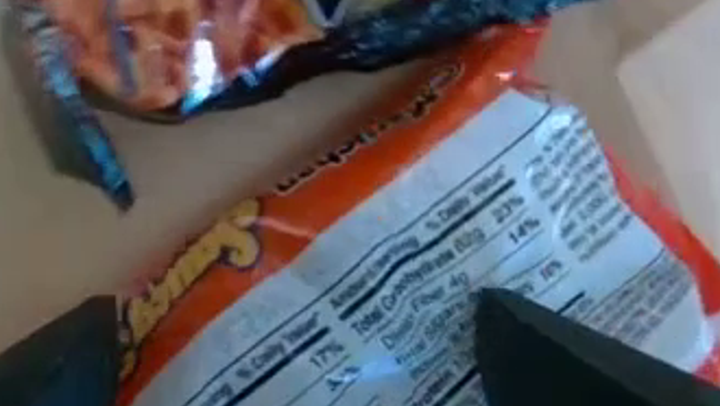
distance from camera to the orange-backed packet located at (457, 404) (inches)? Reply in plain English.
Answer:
Roughly 4.2 inches.
